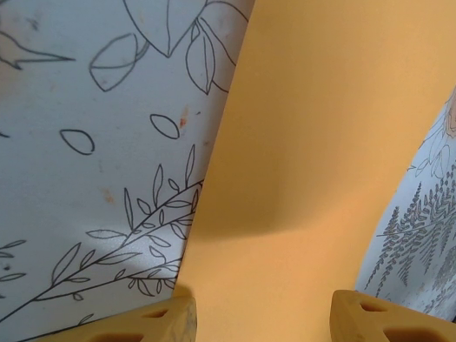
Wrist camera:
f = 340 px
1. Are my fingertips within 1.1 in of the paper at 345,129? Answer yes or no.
no
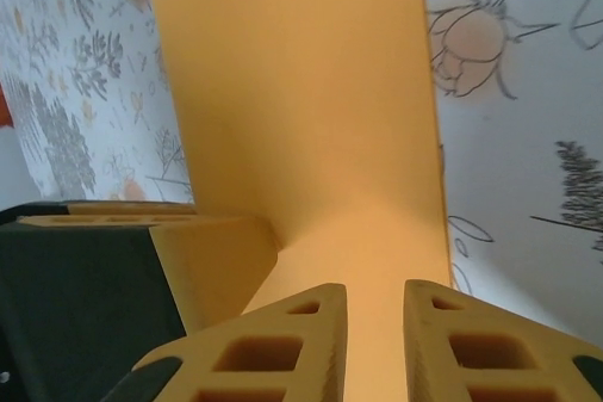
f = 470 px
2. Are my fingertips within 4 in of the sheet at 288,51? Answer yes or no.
yes
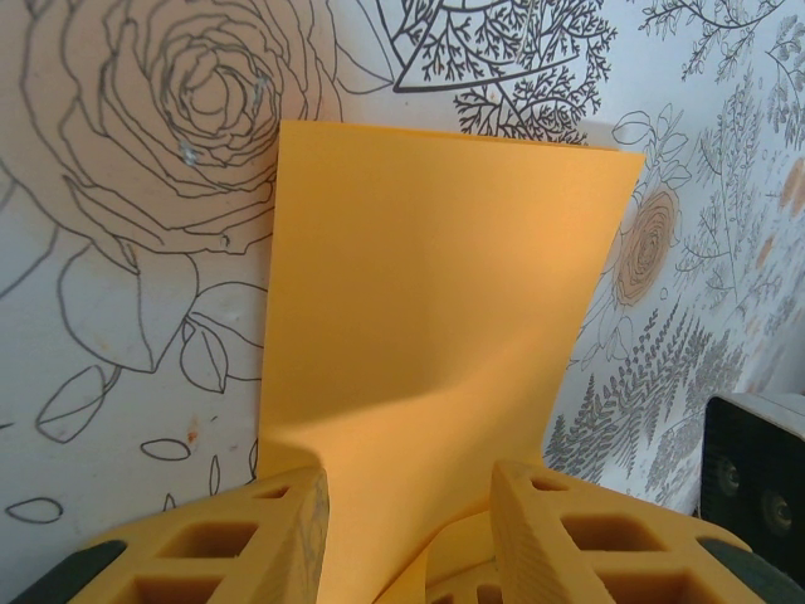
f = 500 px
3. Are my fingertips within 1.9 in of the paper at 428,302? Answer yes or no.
yes
